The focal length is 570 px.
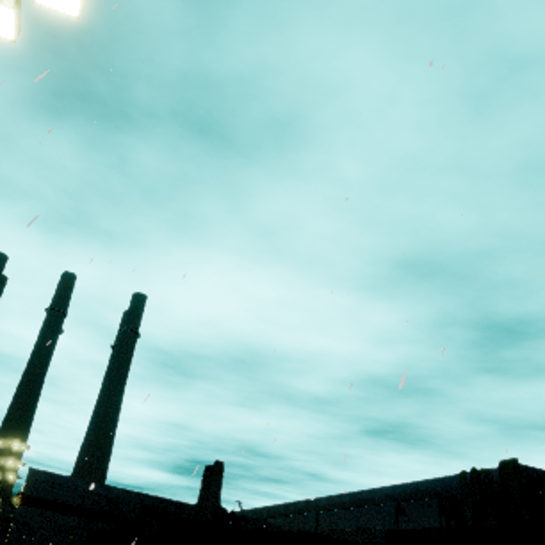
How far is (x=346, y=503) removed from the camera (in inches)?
1740

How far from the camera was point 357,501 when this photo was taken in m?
42.9

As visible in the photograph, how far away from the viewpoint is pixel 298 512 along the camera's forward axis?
167 ft

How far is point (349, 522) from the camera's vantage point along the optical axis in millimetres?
43540

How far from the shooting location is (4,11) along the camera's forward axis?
722 cm

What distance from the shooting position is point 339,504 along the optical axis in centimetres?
4509
